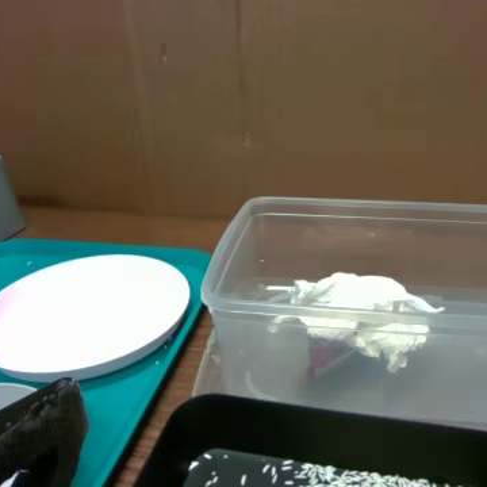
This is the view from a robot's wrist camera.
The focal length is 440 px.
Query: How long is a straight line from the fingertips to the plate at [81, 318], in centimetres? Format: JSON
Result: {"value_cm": 37.5}
